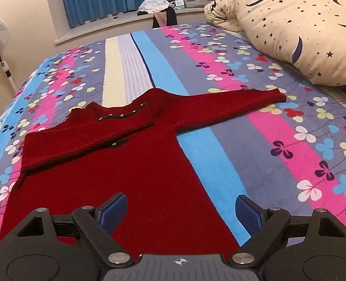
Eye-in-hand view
closest to cam between the outstretched sleeve at 234,103 and pixel 35,108?
outstretched sleeve at 234,103

closest to cam between pixel 10,92 and pixel 232,193?
pixel 232,193

closest to cam between pixel 43,72 and pixel 317,192?
pixel 317,192

closest to cam between pixel 98,19 and pixel 140,180?
pixel 140,180

Estimate the true distance between pixel 317,192 and pixel 232,193. Report lengths in mm. Just the number.
202

How much is the distance from the outstretched sleeve at 234,103 to pixel 35,108 (mm)? Just the number.
846

Could you work out the distance between pixel 43,72 and pixel 98,19 (mm)? Just the number.
1581

Please compute the straight-line distance between pixel 10,92 and pixel 140,180. Report lengths in mm. Just the number.
2398

